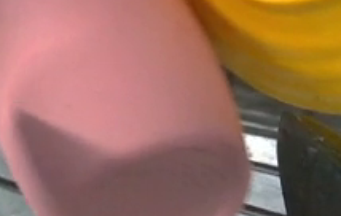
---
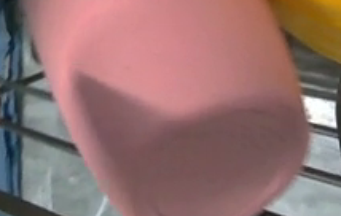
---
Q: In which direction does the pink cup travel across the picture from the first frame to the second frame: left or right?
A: right
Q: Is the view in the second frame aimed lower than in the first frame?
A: yes
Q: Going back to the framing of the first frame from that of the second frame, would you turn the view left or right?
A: right
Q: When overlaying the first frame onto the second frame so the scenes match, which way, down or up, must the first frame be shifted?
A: up
